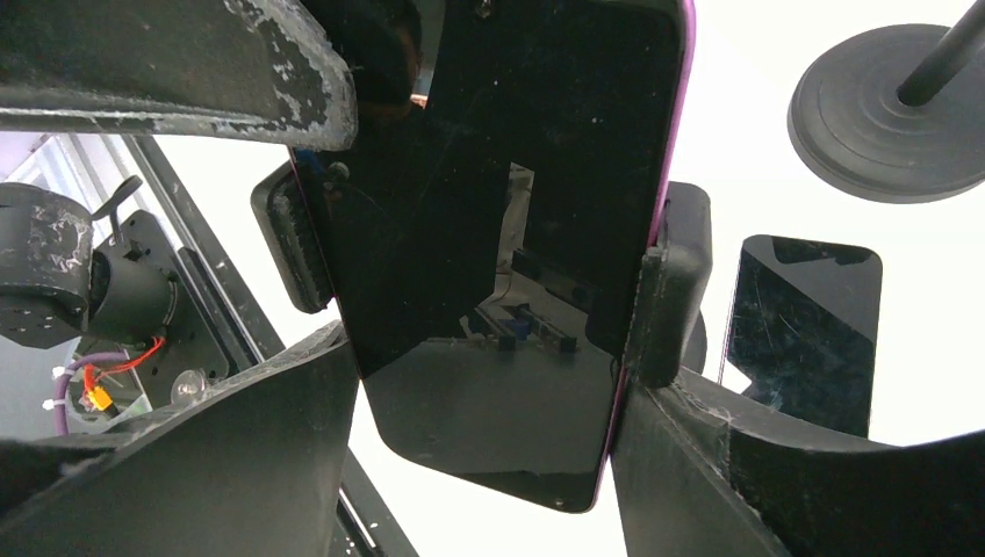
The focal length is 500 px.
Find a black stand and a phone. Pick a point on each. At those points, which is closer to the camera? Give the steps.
Black stand: pixel (888, 136), depth ~ 27.5 cm
Phone: pixel (487, 203), depth ~ 8.9 cm
Compare the depths: 8.9 < 27.5
Answer: phone
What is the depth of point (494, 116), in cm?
7.9
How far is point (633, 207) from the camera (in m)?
0.08
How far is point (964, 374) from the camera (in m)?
0.25
